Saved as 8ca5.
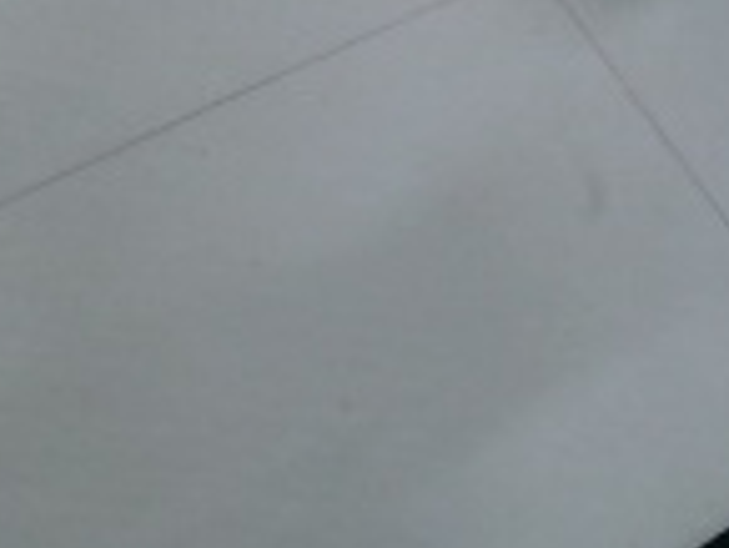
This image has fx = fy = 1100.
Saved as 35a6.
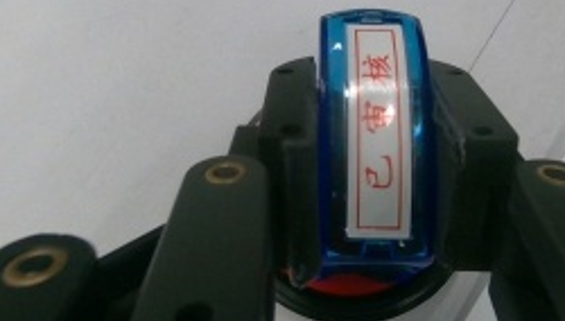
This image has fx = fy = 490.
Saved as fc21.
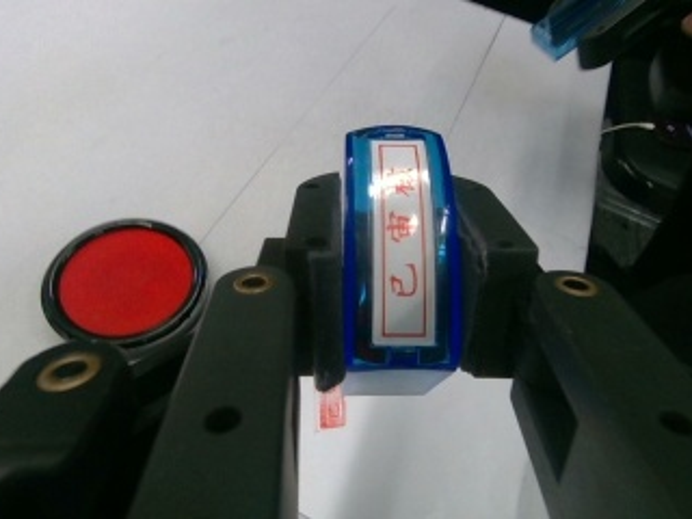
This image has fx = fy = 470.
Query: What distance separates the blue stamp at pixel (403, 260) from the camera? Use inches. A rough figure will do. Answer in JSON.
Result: {"value_in": 4}
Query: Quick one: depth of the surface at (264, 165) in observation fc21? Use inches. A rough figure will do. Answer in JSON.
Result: {"value_in": 11}
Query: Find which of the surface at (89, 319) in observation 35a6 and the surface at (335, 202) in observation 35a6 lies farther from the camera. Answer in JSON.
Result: {"value": "surface at (335, 202) in observation 35a6"}
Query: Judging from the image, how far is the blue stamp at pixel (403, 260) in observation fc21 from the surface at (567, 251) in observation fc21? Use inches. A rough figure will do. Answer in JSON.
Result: {"value_in": 9}
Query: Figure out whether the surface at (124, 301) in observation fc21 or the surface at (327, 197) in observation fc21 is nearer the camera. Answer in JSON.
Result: {"value": "surface at (327, 197) in observation fc21"}
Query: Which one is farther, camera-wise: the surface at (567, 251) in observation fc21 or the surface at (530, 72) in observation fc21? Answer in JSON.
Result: {"value": "surface at (530, 72) in observation fc21"}
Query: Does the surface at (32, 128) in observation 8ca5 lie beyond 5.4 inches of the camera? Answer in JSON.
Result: {"value": true}
